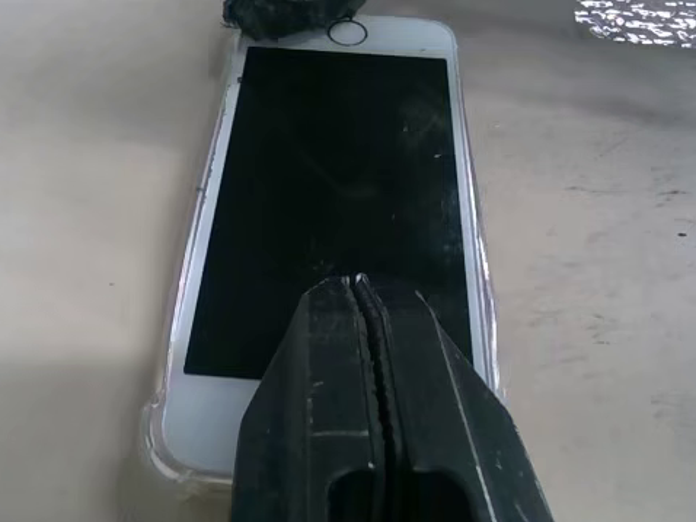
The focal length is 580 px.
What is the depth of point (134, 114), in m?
0.15
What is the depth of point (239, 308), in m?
0.11
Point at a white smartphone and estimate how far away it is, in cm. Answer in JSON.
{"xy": [338, 172], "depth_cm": 12.9}
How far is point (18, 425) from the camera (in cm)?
10.2
